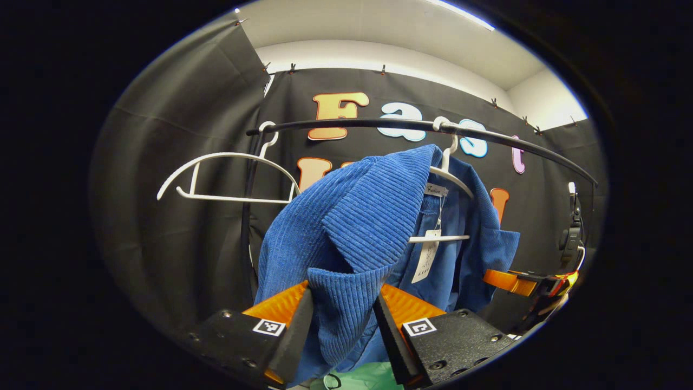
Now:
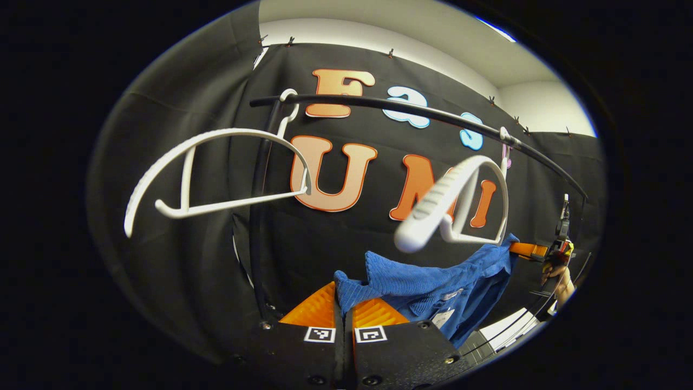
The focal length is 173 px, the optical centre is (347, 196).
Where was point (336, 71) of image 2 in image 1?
[333, 95]
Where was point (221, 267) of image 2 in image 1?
[235, 270]
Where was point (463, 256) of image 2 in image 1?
hidden
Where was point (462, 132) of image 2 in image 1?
[463, 140]
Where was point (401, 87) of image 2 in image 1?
[395, 103]
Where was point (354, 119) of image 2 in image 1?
[351, 139]
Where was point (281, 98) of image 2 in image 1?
[260, 129]
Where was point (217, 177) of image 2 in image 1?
[237, 192]
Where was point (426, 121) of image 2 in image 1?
[422, 134]
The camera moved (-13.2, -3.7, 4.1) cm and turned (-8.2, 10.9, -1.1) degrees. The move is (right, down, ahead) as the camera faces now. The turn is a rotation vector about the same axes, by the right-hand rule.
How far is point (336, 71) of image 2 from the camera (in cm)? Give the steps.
Same point in image 1: (333, 95)
Lens distortion: too large to triangulate
Depth by eye: about 55.4 cm
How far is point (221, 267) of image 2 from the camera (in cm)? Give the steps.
Same point in image 1: (235, 270)
Lens distortion: too large to triangulate
Depth by eye: about 55.7 cm
